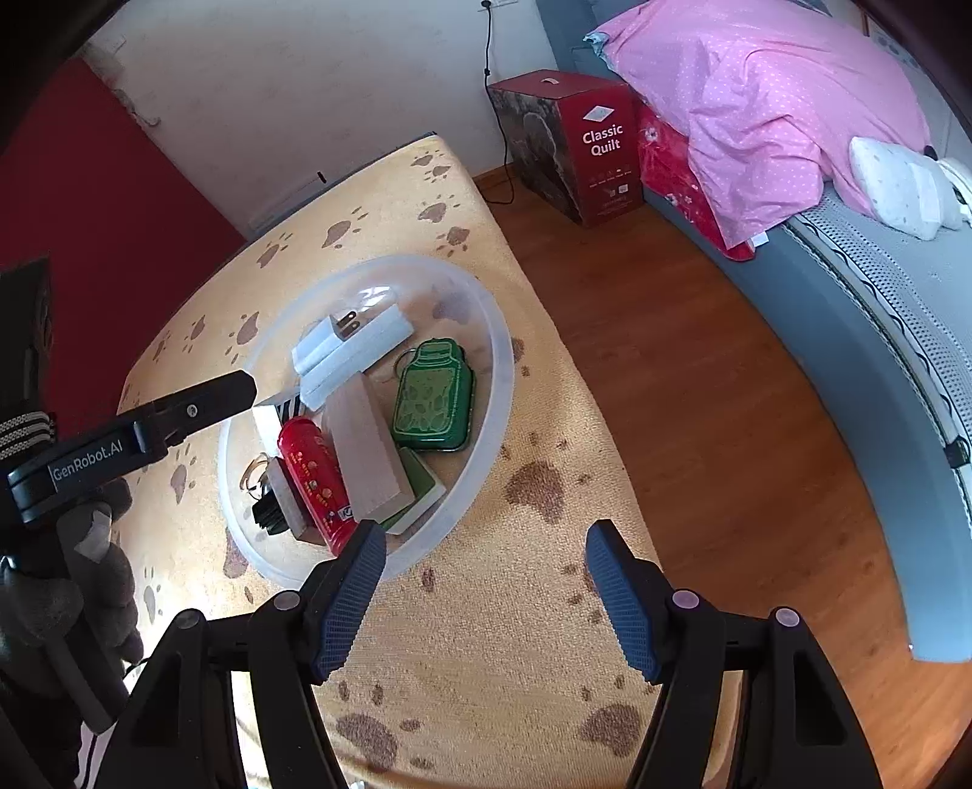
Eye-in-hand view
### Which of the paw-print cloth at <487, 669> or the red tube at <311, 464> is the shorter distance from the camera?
paw-print cloth

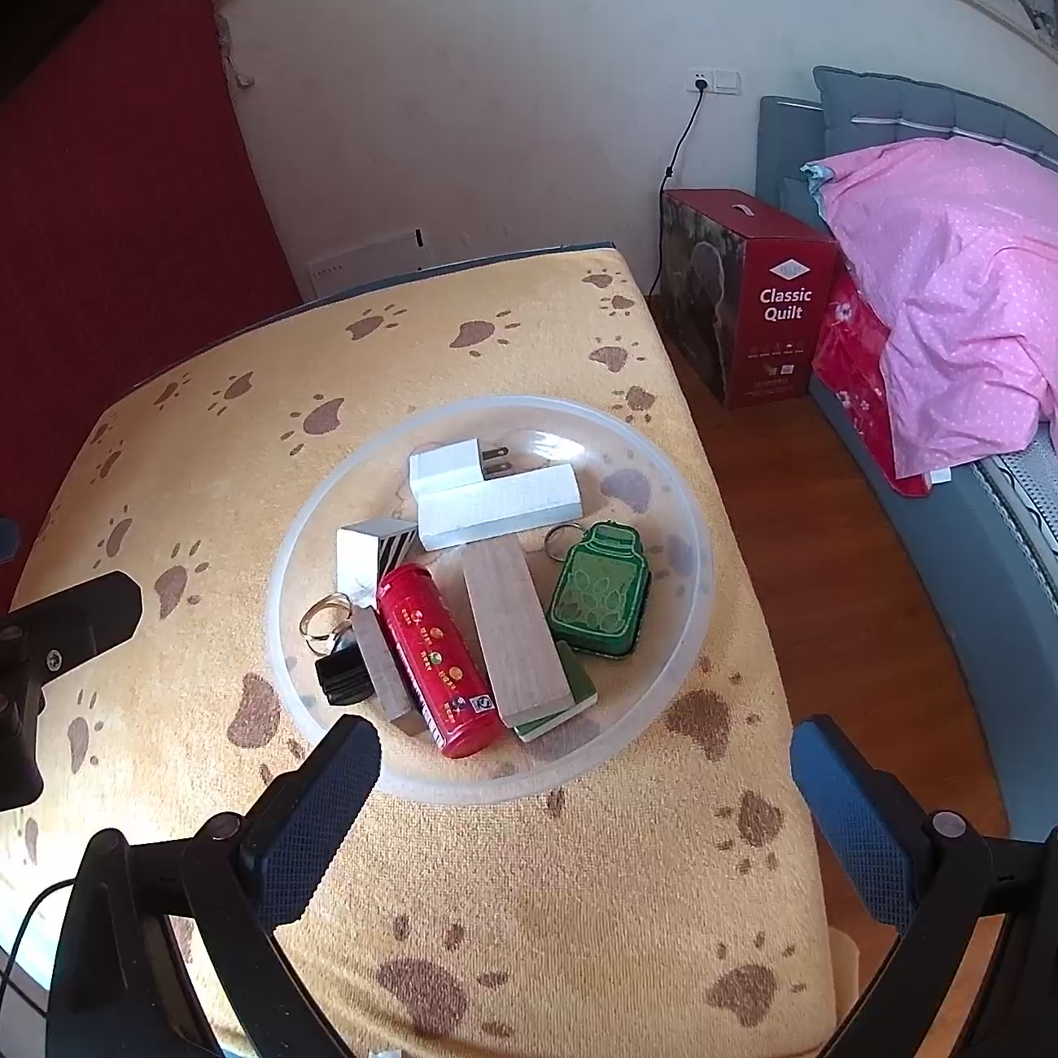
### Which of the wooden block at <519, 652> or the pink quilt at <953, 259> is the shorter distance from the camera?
wooden block

